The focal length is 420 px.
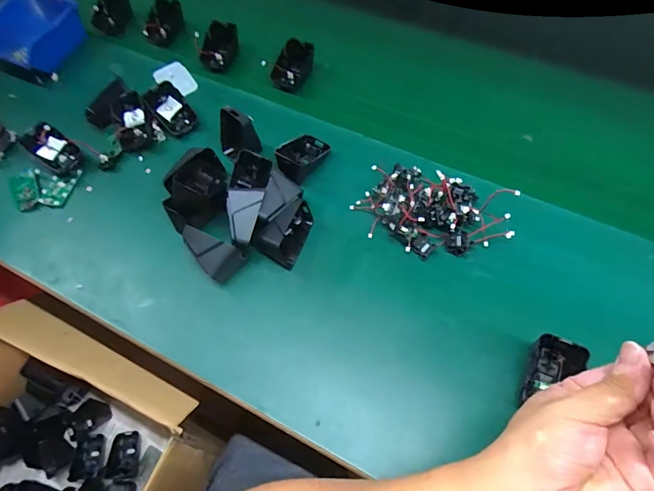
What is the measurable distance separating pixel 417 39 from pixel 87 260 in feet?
1.84

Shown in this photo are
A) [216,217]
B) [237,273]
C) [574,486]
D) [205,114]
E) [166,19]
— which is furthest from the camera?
[166,19]

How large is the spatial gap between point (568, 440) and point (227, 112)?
44.1cm

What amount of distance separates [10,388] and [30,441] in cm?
8.9

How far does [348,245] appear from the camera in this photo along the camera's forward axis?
0.47m

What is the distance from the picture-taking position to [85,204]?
508 millimetres

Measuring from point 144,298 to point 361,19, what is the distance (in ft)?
1.79

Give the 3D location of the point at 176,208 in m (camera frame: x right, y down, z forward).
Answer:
(-0.162, -0.039, 0.457)

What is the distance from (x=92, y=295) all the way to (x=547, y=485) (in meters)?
0.44

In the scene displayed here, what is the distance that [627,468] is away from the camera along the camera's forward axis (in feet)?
0.86

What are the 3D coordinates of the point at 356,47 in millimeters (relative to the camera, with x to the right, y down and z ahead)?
(44, -301, 644)

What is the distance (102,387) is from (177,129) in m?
0.34

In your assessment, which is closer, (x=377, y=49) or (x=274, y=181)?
(x=274, y=181)

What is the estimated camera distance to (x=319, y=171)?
514 millimetres

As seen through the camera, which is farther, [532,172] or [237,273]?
[532,172]

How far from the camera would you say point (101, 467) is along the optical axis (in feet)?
2.16

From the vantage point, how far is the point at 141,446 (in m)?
0.68

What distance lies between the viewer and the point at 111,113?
535 millimetres

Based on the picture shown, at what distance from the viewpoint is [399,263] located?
45.8 centimetres

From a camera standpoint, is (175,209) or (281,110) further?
(281,110)

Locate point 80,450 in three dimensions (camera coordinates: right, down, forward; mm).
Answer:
(-395, 329, 679)

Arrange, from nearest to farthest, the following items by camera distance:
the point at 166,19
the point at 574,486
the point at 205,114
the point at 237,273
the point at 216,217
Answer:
the point at 574,486, the point at 237,273, the point at 216,217, the point at 205,114, the point at 166,19

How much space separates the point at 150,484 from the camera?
47.6cm
